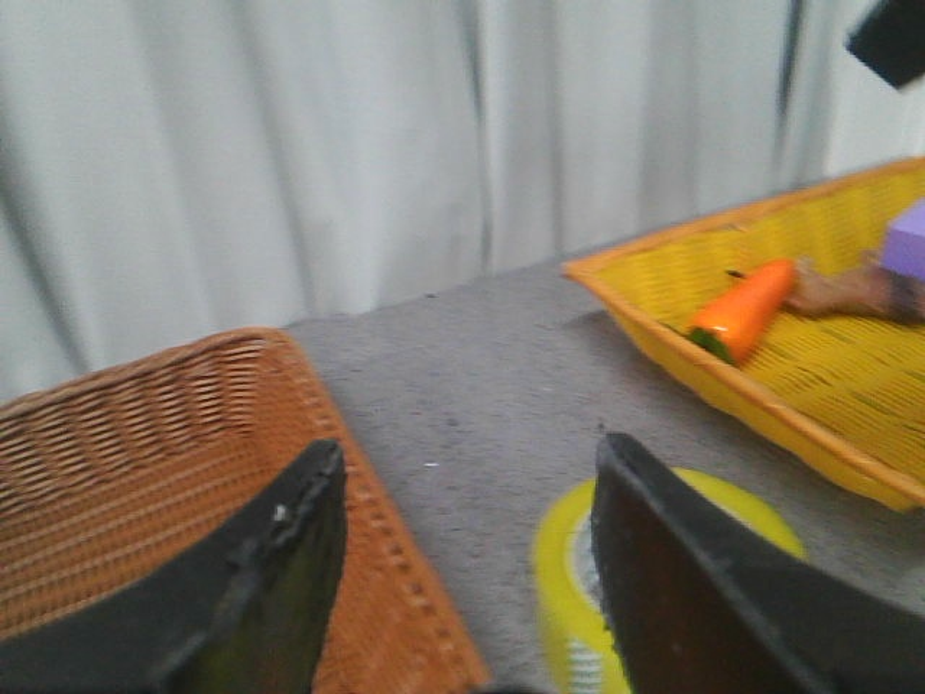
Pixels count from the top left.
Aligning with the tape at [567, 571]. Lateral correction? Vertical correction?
The end effector points straight at the tape at [567, 571] after shifting 4.6 centimeters right and 13.3 centimeters down.
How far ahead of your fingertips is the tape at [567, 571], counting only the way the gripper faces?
Depth-wise, along the approach, the tape at [567, 571] lies in front of the fingers by 14.6 centimeters.
